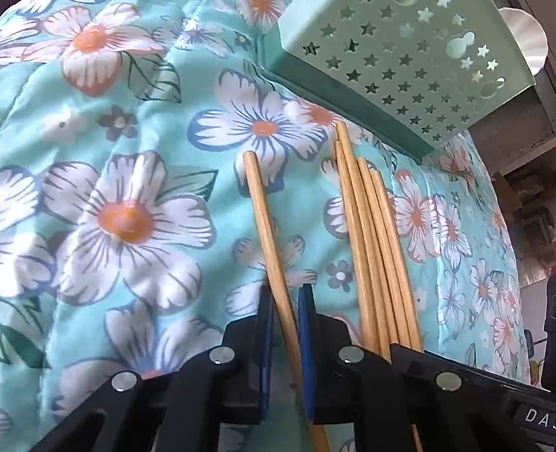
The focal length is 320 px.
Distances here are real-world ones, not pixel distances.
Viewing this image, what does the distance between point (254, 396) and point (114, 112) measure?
0.378ft

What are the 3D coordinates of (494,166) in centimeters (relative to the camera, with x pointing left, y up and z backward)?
(-49.0, 13.2, -58.7)

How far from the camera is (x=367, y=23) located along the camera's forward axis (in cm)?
15.3

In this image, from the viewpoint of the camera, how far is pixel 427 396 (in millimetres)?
65

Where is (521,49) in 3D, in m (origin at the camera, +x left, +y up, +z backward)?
(-0.210, 0.152, -0.179)

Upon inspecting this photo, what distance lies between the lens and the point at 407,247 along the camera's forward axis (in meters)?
0.20

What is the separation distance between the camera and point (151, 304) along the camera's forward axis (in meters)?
0.10

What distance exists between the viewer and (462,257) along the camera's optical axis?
0.24 meters

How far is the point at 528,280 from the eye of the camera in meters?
2.52

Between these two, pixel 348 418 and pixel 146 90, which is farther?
pixel 146 90

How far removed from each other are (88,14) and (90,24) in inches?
0.43

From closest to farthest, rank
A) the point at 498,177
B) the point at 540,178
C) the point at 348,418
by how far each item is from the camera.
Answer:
the point at 348,418
the point at 498,177
the point at 540,178

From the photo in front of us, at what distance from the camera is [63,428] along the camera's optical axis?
4.8 cm

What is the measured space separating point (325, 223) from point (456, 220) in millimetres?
171

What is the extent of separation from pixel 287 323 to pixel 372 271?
0.06m

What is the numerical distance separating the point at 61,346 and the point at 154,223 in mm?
55

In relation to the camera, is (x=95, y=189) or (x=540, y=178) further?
(x=540, y=178)

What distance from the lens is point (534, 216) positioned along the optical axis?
2936mm

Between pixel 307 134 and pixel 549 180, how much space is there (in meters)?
4.93

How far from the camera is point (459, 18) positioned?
0.14 metres

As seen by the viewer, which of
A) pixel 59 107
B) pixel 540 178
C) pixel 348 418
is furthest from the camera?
pixel 540 178

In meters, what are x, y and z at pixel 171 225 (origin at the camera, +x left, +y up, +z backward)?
(0.039, 0.000, -0.112)

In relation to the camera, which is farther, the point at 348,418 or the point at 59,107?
the point at 59,107
